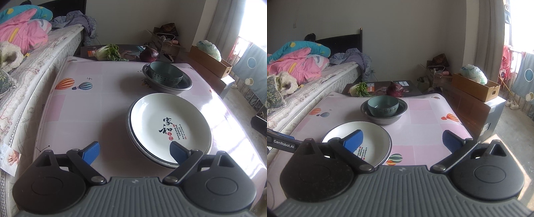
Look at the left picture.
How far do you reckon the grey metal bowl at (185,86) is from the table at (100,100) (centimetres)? About 26.4 cm, straight-line.
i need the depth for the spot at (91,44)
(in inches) Around 60.4 in.
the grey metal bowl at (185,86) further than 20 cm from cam yep
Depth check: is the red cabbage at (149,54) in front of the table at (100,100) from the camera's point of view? nope
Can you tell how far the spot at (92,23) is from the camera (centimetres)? The depth is 114.0 cm.
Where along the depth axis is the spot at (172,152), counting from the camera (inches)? About 5.0 in.
